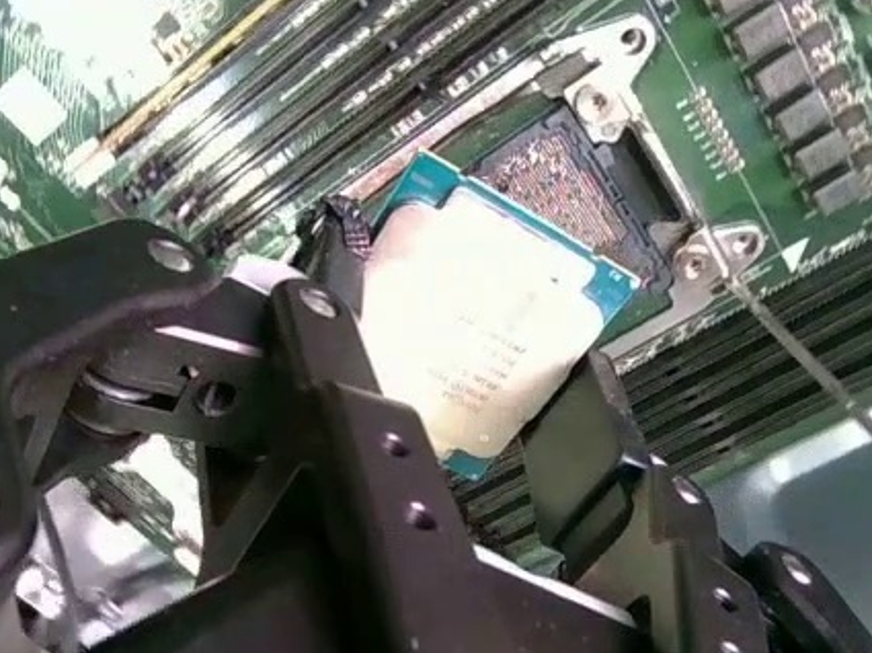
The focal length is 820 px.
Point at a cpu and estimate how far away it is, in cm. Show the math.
Position in the image: (495, 337)
Edge pixels: (377, 240), (559, 386)
Apparent size = √((559 − 377)² + (386 − 240)²) = 233 px
True size ≈ 4.5 cm
Depth = focal length × true size ÷ apparent size = 820 × 4.5 ÷ 233 = 15.8 cm
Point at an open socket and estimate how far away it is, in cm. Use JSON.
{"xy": [587, 185], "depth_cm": 18.5}
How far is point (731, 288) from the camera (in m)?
0.192
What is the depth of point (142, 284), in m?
0.100
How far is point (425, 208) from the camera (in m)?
0.138
